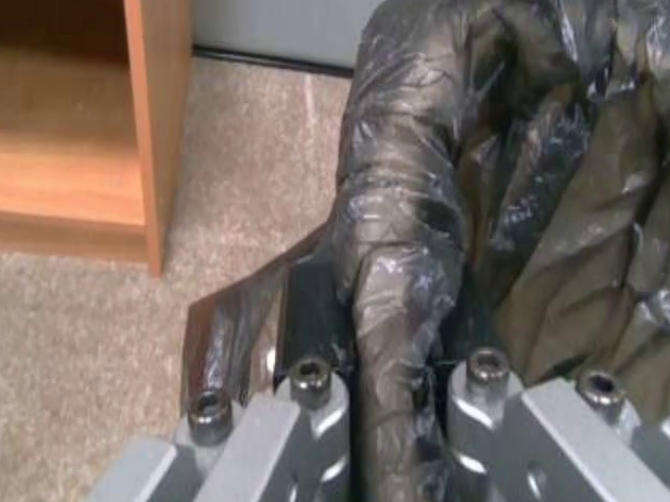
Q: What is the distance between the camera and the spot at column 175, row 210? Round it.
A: about 66 centimetres
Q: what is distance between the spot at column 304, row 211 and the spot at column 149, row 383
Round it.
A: about 26 centimetres
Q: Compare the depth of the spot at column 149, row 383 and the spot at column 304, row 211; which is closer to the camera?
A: the spot at column 149, row 383
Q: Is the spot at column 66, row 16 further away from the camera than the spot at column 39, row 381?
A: yep
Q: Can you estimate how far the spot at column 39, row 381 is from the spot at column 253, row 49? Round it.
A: about 47 centimetres
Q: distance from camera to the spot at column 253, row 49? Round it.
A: about 81 centimetres
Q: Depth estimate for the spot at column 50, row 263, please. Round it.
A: about 60 centimetres
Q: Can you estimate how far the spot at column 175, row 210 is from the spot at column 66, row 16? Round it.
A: about 26 centimetres
